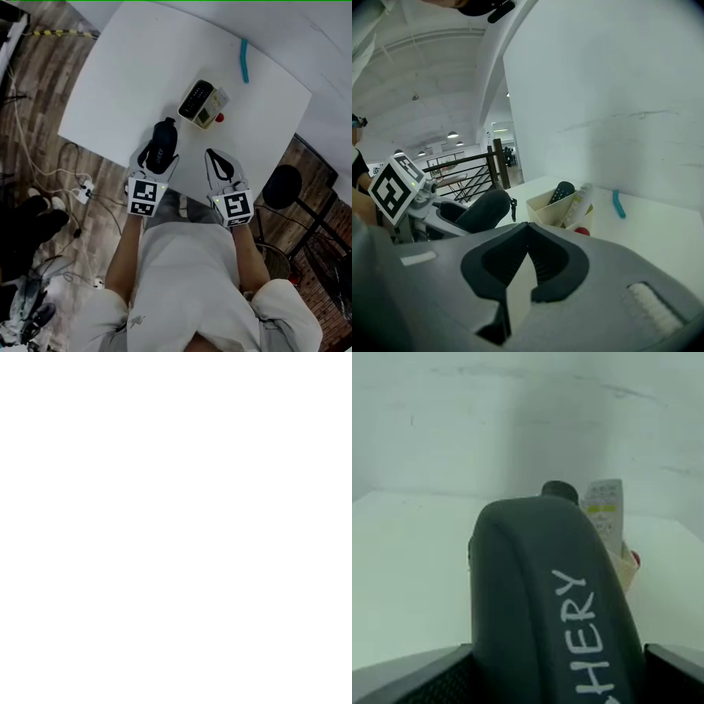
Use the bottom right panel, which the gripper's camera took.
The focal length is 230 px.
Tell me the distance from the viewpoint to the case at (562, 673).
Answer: The case at (562, 673) sits about 7.8cm away.
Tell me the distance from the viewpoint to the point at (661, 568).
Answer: The point at (661, 568) sits about 36.0cm away.
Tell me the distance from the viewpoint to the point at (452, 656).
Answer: The point at (452, 656) sits about 10.1cm away.
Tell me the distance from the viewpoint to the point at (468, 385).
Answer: The point at (468, 385) sits about 44.8cm away.
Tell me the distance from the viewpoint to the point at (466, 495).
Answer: The point at (466, 495) sits about 54.4cm away.
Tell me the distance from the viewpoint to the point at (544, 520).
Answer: The point at (544, 520) sits about 11.5cm away.
